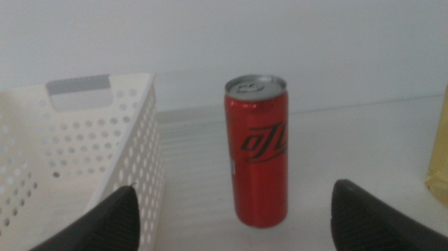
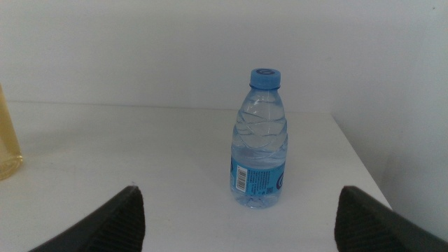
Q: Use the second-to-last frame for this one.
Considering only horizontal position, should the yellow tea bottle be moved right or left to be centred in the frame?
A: left
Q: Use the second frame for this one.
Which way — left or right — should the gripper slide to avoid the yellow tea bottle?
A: right
